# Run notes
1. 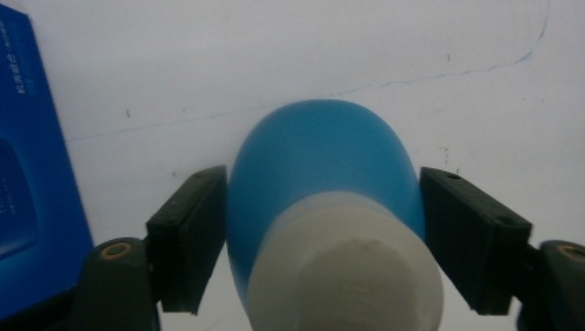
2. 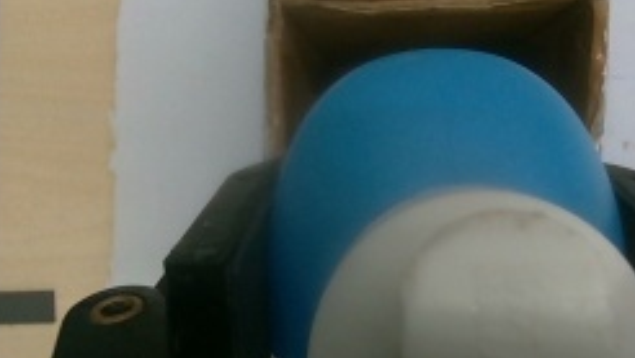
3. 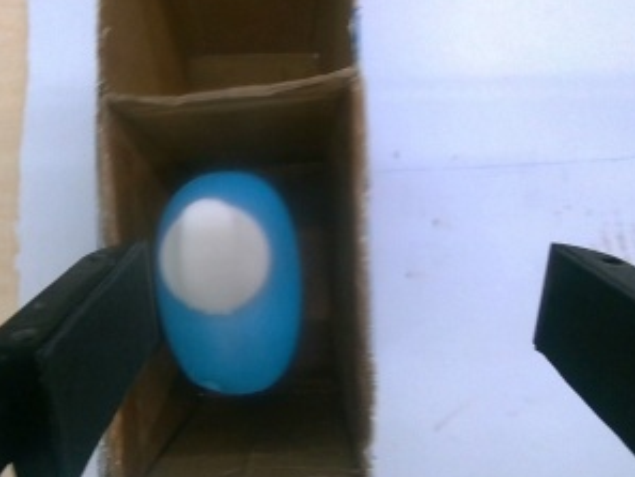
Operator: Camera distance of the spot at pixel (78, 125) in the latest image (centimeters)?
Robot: 35.0 cm.
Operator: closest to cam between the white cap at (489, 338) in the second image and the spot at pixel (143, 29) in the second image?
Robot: The white cap at (489, 338) in the second image.
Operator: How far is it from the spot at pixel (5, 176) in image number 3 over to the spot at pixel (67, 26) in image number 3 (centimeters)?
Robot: 12.9 cm.
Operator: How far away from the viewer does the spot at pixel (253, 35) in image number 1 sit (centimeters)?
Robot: 21.1 cm.
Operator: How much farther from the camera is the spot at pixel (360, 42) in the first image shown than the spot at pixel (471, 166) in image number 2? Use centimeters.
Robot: 13.7 cm.
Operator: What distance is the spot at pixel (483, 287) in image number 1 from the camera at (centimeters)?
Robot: 8.0 cm.
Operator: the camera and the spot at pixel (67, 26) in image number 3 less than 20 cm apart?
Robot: No.
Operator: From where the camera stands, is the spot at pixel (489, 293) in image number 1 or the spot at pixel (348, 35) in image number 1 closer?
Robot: The spot at pixel (489, 293) in image number 1.
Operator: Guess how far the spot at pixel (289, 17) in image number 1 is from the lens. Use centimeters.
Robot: 21.0 cm.
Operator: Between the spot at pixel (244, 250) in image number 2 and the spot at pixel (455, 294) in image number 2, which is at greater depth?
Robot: The spot at pixel (244, 250) in image number 2.
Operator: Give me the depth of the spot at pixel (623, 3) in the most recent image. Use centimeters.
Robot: 38.5 cm.
